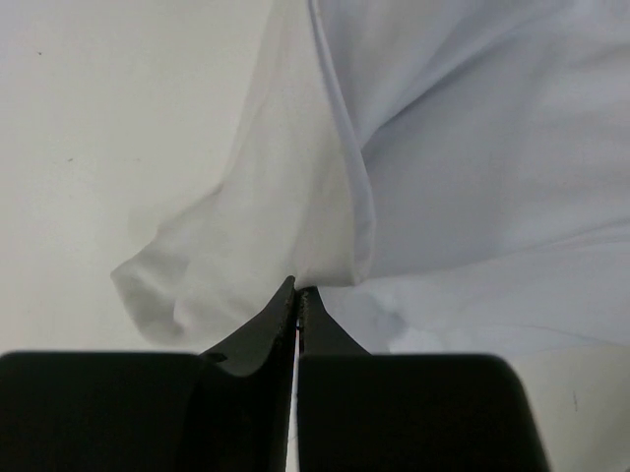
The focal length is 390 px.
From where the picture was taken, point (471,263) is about 216mm away.
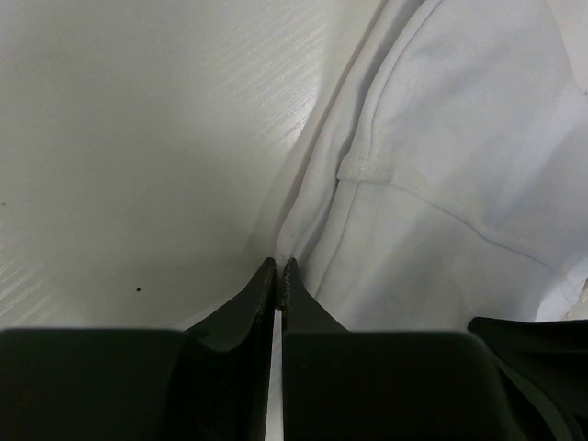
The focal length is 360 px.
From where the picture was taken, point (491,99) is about 193mm away.
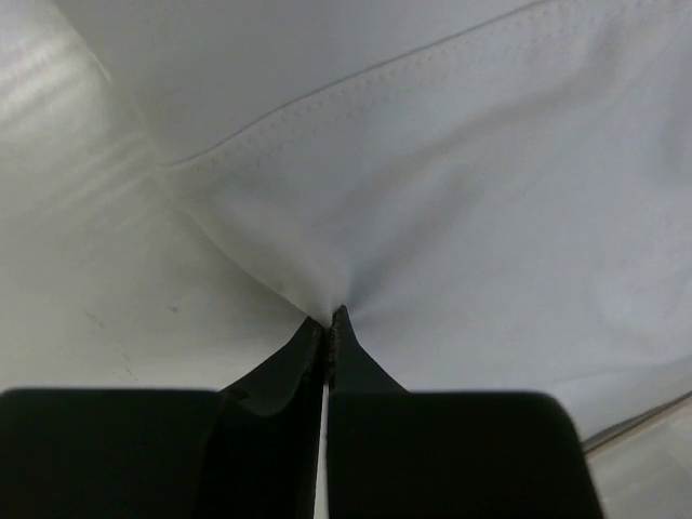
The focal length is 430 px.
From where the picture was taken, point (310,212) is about 122mm away.
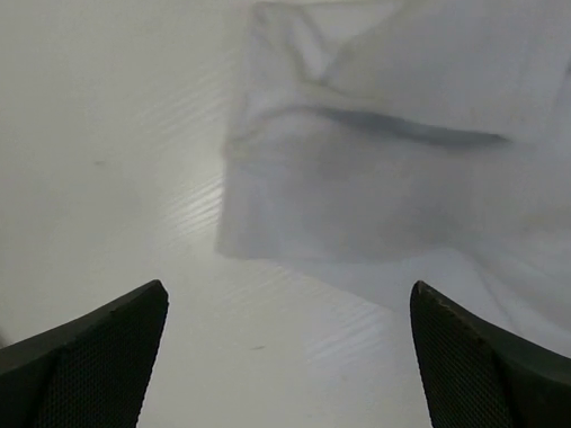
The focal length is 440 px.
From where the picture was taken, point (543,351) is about 82mm away.
